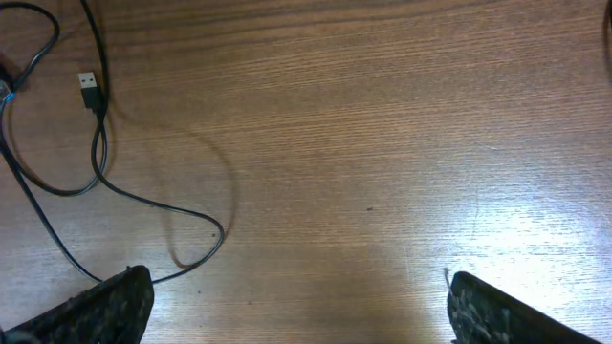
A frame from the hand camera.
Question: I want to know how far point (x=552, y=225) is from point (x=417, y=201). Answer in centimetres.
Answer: approximately 10.7 cm

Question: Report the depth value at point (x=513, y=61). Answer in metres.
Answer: approximately 0.226 m

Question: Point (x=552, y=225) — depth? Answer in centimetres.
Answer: approximately 24.6 cm

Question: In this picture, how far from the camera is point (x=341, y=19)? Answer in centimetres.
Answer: approximately 23.6 cm

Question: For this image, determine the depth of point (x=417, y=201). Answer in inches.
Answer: approximately 10.1 in

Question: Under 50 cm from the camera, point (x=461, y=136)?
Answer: yes

